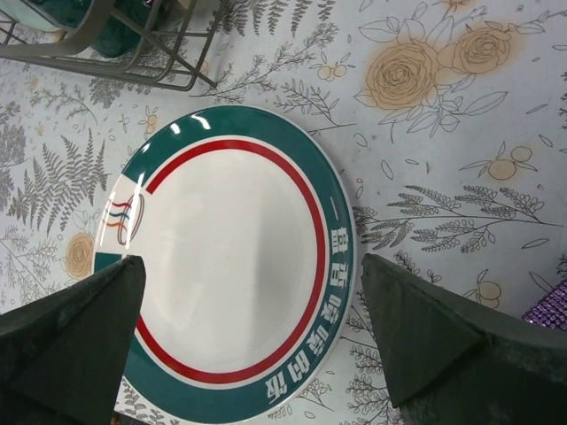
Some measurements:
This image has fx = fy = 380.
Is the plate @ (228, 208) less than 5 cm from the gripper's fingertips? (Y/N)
N.
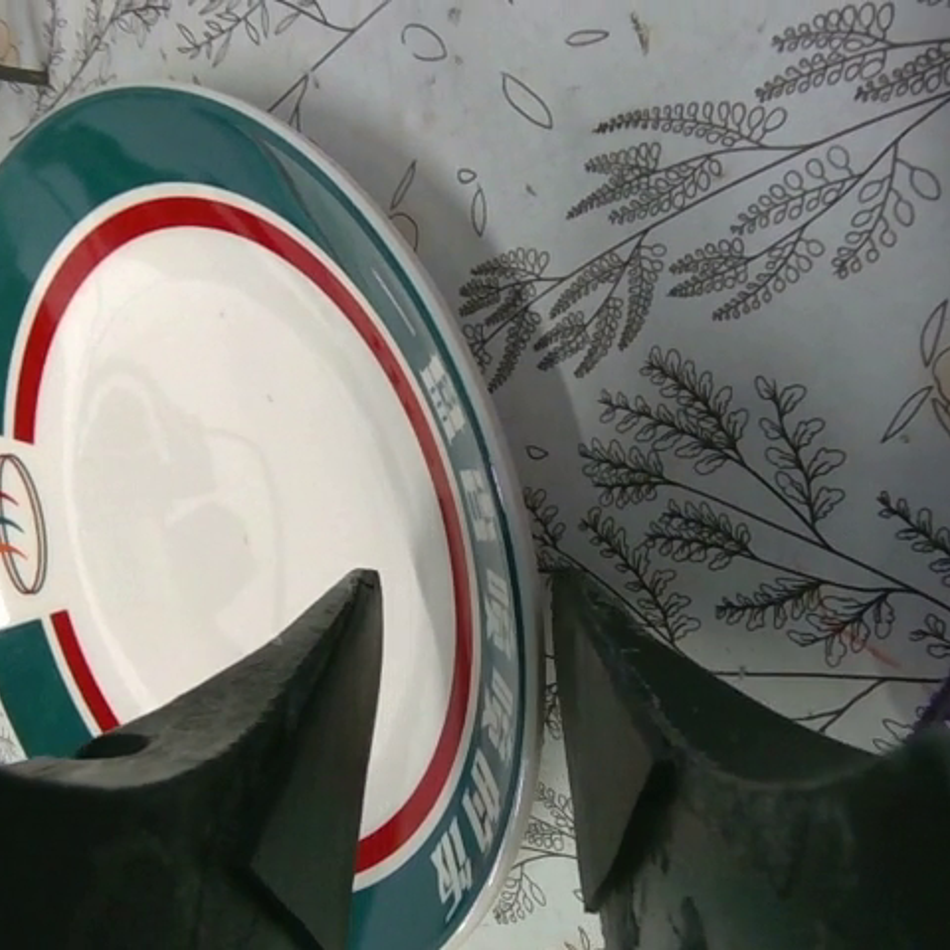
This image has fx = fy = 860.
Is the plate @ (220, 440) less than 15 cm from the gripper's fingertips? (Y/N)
Y.
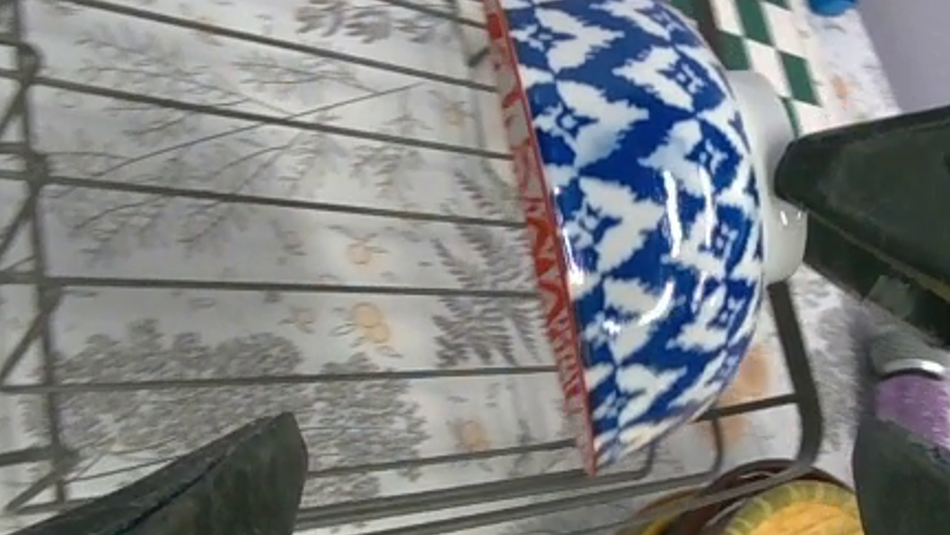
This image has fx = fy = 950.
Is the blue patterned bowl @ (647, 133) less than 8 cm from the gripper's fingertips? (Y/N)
Y.
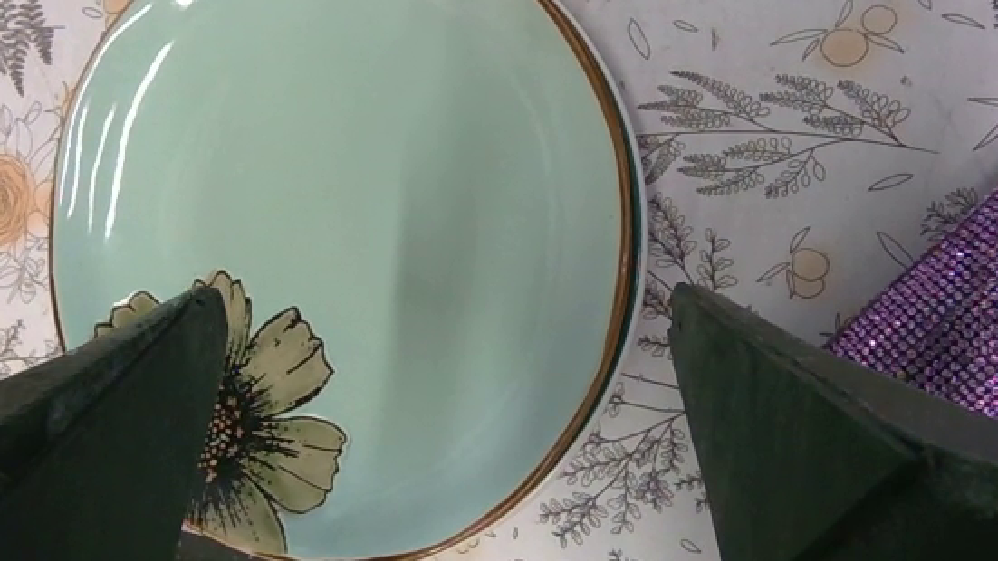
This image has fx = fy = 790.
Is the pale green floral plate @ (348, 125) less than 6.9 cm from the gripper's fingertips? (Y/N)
N.
